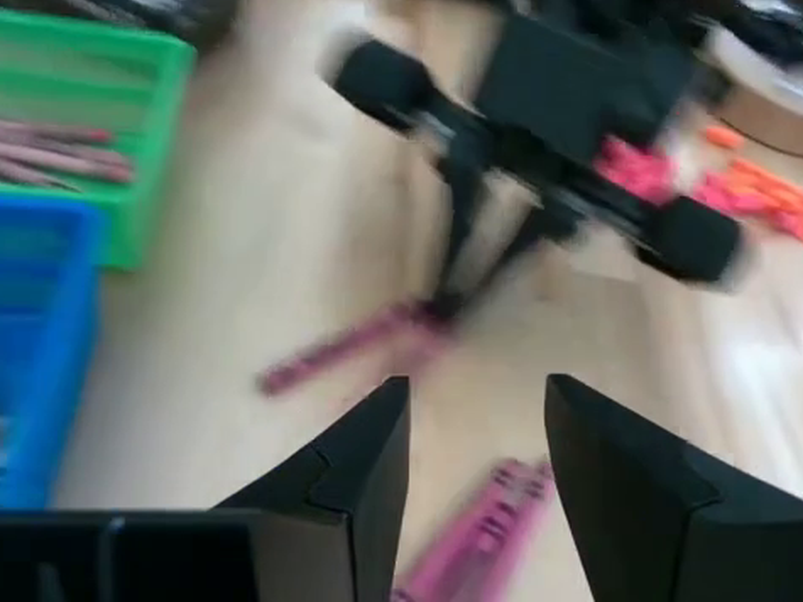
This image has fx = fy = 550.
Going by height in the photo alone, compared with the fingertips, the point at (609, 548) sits lower.
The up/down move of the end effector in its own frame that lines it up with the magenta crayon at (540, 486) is 96 mm down.
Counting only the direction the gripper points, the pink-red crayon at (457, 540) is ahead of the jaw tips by 64 mm.
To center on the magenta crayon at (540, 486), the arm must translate right.
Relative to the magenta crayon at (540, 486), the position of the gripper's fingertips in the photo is higher.
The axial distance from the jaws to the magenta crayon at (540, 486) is 90 mm.
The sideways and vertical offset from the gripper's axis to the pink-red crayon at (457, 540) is 2 mm to the left and 99 mm down.
